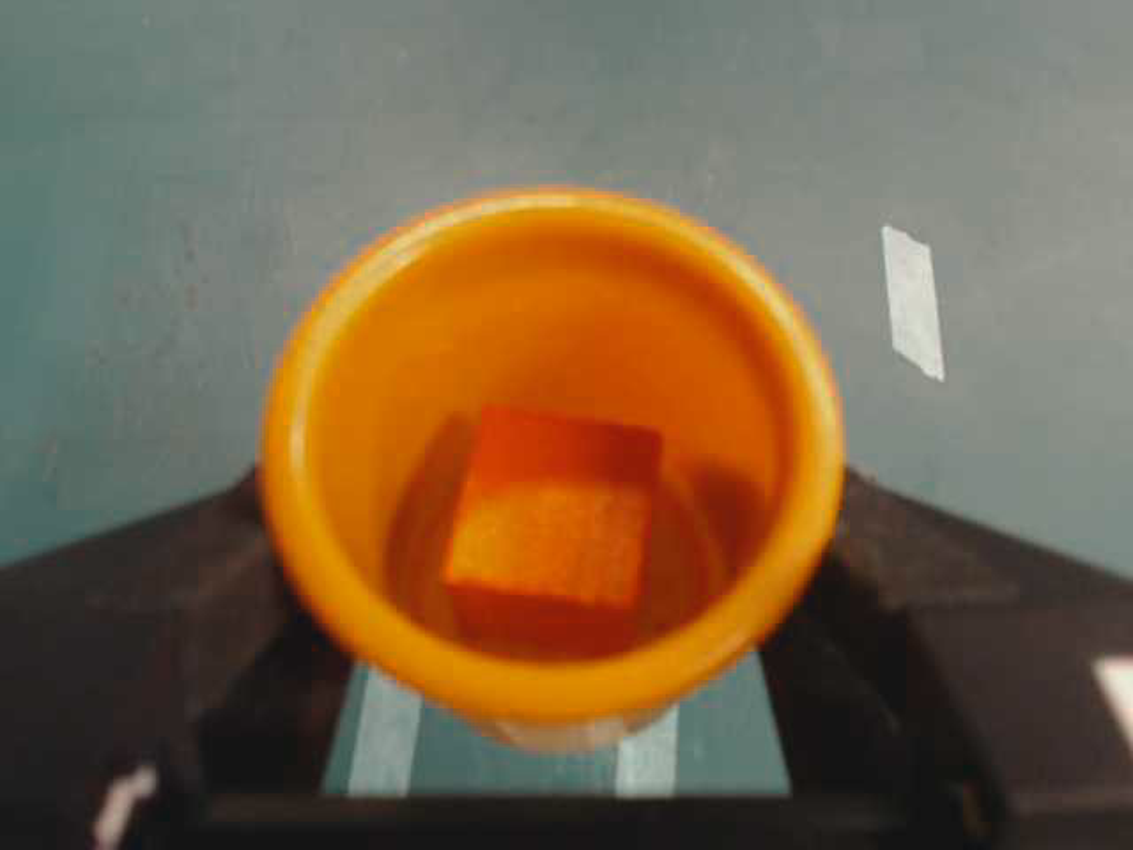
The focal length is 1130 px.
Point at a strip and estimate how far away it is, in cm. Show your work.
Pixel: (910, 284)
Edges: (890, 305), (935, 300)
Size in pixels = √((935 - 890)² + (305 - 300)²) = 45 px
Actual size ≈ 1.2 cm
Distance from the camera = focal length × actual size / size in pixels = 1130 × 1.2 / 45 = 30.1 cm
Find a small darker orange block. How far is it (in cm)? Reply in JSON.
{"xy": [544, 500], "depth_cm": 12.9}
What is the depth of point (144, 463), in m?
0.26
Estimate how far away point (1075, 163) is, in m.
0.30
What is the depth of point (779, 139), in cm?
30.3
